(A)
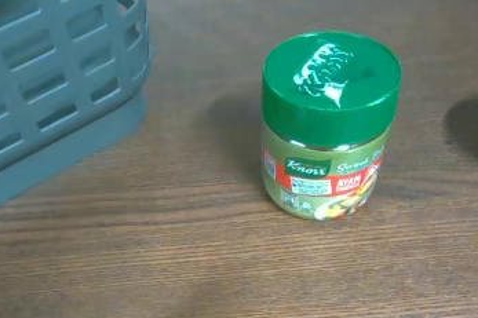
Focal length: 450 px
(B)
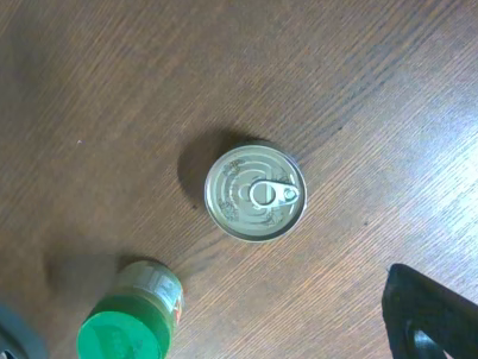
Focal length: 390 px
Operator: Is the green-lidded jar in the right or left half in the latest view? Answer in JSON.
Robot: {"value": "left"}
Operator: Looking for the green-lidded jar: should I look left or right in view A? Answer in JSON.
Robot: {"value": "right"}
